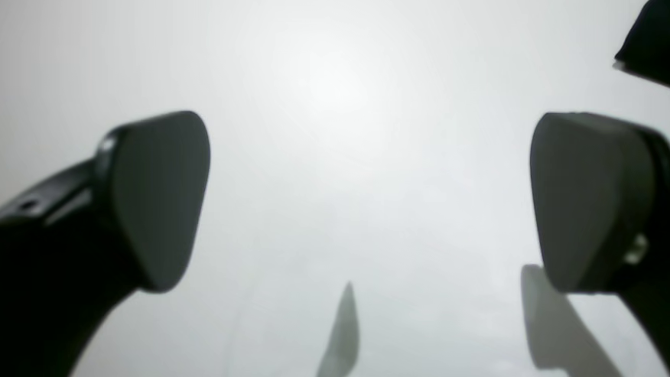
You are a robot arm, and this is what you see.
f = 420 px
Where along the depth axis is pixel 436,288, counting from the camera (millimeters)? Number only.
207
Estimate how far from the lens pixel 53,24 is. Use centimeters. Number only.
46.4
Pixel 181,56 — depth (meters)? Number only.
0.359
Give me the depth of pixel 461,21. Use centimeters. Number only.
25.0
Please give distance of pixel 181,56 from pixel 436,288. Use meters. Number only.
0.284
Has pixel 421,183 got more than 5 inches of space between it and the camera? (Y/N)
Y
